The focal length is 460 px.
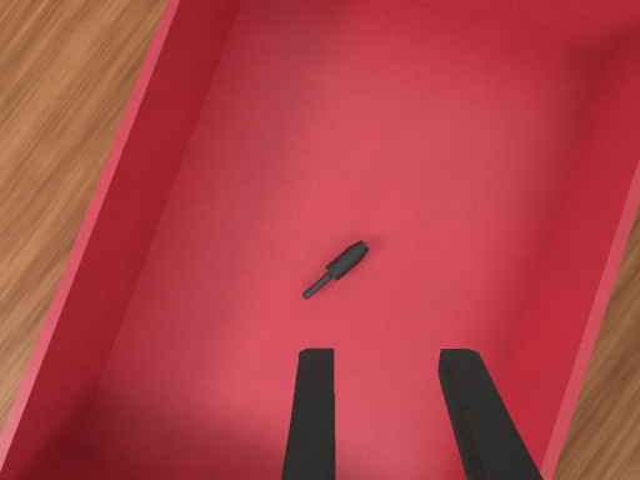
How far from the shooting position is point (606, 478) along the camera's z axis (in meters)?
0.227

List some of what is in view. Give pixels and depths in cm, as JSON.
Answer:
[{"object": "plug", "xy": [339, 266], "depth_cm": 22.8}, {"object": "bin", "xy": [310, 169], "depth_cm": 24.2}]

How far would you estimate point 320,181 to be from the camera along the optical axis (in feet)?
0.792

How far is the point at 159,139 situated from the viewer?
21.3 cm

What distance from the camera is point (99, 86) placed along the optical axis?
0.254m

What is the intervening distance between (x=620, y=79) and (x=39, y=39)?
0.304 metres

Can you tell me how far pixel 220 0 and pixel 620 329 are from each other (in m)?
0.259

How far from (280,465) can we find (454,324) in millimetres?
113

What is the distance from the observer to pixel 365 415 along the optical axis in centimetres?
23.2

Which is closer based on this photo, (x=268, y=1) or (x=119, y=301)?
(x=119, y=301)

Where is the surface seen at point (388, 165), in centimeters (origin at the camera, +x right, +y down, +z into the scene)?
(3.6, -3.9, 24.0)

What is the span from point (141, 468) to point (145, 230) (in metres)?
0.122

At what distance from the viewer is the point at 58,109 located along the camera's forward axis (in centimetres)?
25.5

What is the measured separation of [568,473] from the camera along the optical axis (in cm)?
22.8

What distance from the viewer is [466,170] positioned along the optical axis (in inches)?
9.38

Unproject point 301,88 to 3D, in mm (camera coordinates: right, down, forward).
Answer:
(-10, -81, 246)
